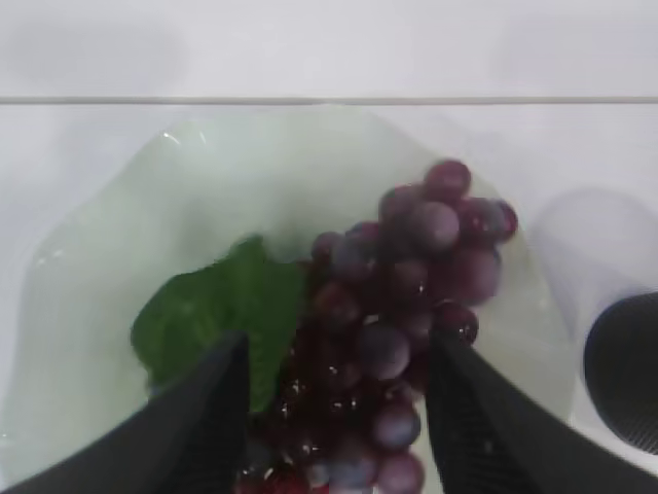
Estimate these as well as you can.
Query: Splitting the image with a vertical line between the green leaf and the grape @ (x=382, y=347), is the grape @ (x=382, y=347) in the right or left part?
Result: right
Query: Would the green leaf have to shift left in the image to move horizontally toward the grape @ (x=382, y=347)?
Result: no
